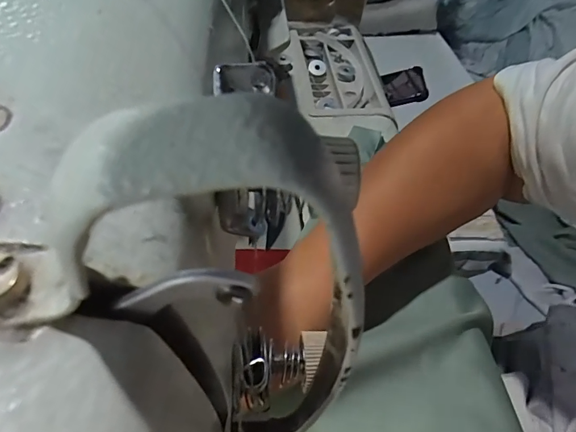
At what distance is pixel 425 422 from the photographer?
24.4 cm

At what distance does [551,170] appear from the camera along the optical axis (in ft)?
0.885

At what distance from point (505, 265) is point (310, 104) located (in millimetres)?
553

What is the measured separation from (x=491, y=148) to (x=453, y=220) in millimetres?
53

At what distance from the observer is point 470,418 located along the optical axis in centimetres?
25.2

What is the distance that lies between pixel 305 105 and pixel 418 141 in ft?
0.589

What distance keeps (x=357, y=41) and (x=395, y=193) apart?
36.0 cm

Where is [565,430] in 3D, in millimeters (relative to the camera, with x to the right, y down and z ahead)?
(239, 185, 372)

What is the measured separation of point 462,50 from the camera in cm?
203.2

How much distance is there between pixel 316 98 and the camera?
477 millimetres

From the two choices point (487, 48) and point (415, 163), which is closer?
point (415, 163)

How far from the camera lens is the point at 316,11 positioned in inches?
21.46

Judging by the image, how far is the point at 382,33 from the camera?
4.848 feet

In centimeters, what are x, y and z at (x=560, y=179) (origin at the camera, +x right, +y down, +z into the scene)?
(17.0, -2.2, 26.9)

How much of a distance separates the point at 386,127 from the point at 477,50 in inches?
76.85

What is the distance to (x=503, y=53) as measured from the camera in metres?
1.942

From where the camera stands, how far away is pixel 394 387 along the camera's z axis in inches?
9.81

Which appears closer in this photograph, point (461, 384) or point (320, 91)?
point (461, 384)

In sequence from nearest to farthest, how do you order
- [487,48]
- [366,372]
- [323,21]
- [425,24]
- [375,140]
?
[366,372] → [375,140] → [323,21] → [425,24] → [487,48]

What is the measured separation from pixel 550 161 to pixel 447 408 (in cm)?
16.2

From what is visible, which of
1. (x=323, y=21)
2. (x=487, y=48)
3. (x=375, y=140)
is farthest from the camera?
(x=487, y=48)

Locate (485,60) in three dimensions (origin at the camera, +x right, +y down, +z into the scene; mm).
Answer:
(946, -745, 2069)

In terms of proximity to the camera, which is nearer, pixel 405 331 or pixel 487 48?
pixel 405 331
